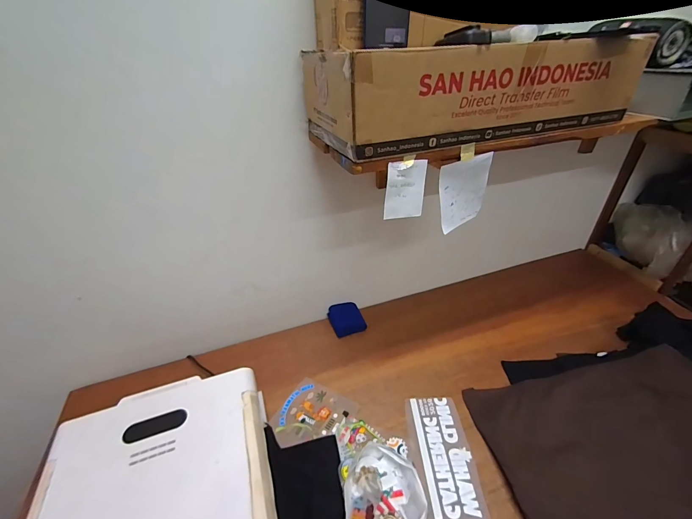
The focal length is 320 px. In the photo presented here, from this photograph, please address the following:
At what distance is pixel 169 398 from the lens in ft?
2.364

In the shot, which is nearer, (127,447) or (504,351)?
(127,447)

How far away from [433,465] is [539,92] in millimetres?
825

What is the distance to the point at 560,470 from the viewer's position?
0.711 m

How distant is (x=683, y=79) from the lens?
668 millimetres

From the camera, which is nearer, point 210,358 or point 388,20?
point 388,20

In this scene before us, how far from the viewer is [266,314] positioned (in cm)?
107.0

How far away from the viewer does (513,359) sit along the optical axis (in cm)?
98.2

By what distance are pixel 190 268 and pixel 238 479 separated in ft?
1.736

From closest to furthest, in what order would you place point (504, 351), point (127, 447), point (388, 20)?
point (388, 20) → point (127, 447) → point (504, 351)

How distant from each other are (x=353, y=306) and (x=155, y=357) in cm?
66.4

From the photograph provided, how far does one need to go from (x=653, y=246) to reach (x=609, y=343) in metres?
0.487

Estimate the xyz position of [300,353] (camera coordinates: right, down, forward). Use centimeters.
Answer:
(-14.8, 30.4, 103.3)

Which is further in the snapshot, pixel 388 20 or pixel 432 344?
pixel 432 344

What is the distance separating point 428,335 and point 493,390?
0.254m

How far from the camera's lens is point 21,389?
117.3 centimetres

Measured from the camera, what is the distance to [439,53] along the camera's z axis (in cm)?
48.2

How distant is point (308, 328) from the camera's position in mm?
1123

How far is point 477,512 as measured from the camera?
680mm

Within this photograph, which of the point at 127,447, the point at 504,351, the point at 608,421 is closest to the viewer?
the point at 127,447

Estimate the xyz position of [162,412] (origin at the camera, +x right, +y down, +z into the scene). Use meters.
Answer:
(-0.398, 0.332, 0.693)

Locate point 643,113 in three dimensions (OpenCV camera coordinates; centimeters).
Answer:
(68.8, -33.7, 73.6)

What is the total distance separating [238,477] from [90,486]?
0.888 ft
